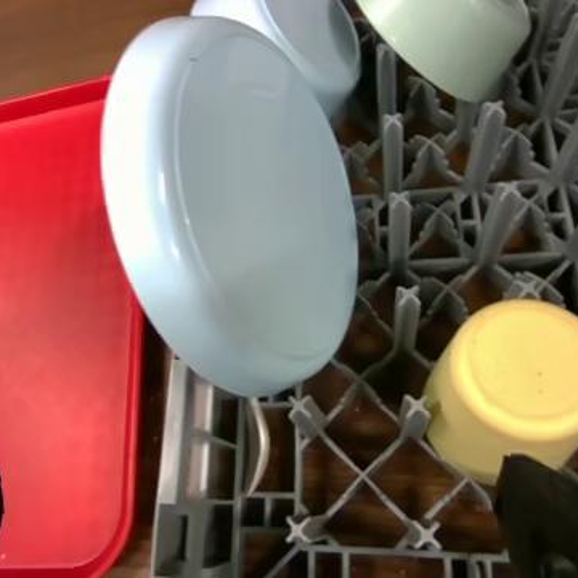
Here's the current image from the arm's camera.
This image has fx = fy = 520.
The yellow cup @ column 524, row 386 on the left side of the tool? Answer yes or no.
no
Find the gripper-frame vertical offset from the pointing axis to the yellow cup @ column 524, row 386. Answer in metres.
down by 0.05
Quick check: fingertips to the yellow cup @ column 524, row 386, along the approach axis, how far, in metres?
0.09
